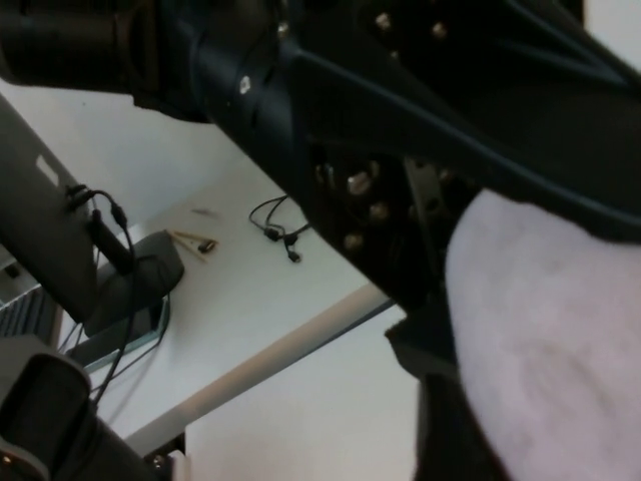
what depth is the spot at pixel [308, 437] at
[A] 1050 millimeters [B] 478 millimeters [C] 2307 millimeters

[B]

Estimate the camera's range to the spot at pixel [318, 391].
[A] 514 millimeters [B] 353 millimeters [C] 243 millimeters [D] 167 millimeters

[A]

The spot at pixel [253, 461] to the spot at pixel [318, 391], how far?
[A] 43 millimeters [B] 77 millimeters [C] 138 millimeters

[B]

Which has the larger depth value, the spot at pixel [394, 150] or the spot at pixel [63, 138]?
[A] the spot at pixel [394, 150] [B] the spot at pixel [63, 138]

[B]

